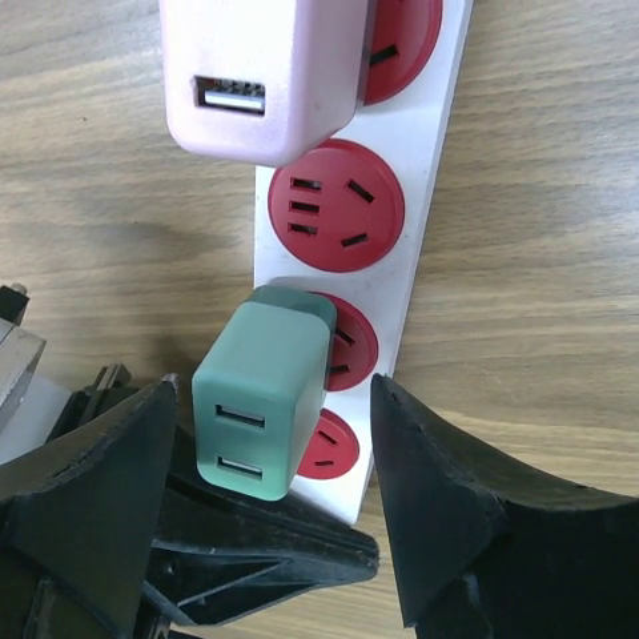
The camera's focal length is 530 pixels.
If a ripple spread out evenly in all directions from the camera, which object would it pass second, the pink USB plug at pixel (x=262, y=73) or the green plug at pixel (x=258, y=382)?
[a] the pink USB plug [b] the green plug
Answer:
[b] the green plug
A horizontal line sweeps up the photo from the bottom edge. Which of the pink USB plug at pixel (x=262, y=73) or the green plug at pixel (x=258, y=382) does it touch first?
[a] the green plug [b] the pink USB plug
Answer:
[a] the green plug
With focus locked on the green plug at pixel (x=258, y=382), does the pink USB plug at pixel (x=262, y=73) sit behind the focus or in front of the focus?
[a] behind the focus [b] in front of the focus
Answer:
[b] in front of the focus
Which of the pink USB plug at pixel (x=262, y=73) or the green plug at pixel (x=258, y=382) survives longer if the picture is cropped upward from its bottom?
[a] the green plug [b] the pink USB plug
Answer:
[b] the pink USB plug
